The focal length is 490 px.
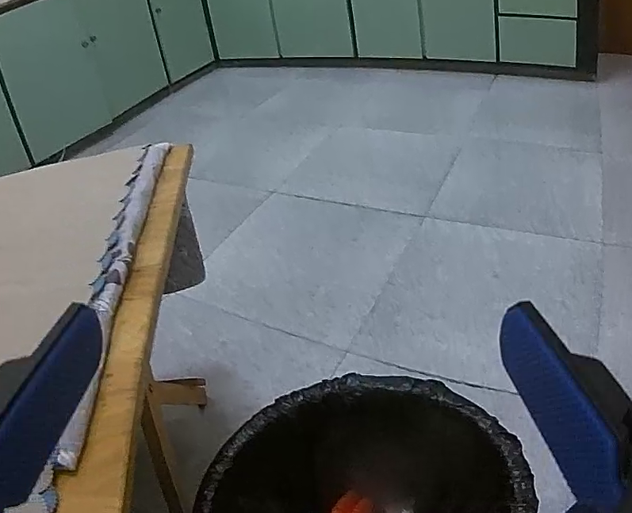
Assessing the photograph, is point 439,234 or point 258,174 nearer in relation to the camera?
point 439,234

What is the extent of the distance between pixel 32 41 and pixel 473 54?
6.487 ft

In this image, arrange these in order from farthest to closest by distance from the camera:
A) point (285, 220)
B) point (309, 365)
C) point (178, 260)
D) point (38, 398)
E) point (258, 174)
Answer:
1. point (258, 174)
2. point (285, 220)
3. point (309, 365)
4. point (178, 260)
5. point (38, 398)

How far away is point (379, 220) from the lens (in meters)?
1.304

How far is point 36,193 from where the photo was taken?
610 millimetres

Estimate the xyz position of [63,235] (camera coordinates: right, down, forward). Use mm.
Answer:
(-291, -16, 510)

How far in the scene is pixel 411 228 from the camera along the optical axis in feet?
4.119

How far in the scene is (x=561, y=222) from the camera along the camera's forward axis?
115.3 centimetres

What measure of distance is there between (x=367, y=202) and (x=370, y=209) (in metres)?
0.041

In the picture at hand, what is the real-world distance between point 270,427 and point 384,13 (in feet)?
6.781

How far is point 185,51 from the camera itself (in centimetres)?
246.7

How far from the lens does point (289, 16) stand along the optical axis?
2.314 metres

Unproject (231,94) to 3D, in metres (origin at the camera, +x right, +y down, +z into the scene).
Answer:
(-0.423, -0.795, 2.292)

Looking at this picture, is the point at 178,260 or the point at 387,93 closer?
the point at 178,260

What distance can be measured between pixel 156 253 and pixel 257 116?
5.431ft

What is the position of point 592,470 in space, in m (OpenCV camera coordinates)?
(0.052, 0.043, 0.076)

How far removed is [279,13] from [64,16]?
1.121 m

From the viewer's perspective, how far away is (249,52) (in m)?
2.572

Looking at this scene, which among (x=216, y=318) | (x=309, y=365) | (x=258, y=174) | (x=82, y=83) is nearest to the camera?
(x=309, y=365)

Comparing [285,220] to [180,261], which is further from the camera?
[285,220]

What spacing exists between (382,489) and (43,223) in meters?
0.557

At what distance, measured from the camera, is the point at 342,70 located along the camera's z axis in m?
2.319

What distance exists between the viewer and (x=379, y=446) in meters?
0.579
